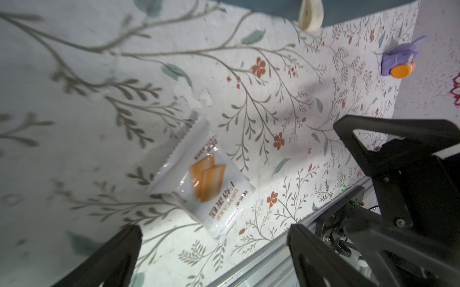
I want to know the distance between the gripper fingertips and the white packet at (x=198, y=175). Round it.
Approx. 4 cm.
